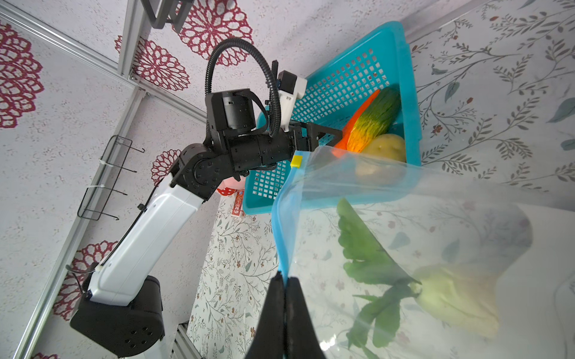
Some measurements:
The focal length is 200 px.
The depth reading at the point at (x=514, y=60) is 0.265 m.
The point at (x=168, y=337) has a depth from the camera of 0.708 m.
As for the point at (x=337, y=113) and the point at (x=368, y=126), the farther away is the point at (x=337, y=113).
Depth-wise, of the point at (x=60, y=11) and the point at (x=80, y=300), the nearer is the point at (x=80, y=300).
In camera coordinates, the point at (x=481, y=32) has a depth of 0.304 m.
